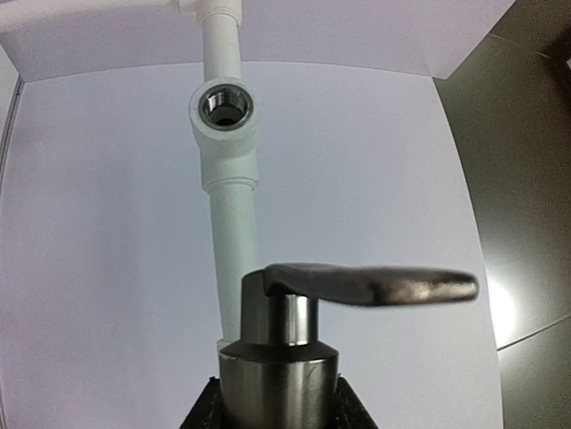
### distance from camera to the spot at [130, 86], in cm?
About 58.2 cm.

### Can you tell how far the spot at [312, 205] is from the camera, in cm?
About 58.7 cm.

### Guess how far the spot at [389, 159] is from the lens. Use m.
About 0.650 m.

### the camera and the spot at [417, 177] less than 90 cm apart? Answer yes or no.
Yes.

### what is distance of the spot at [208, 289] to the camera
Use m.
About 0.511 m.

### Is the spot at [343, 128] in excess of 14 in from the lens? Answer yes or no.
Yes.

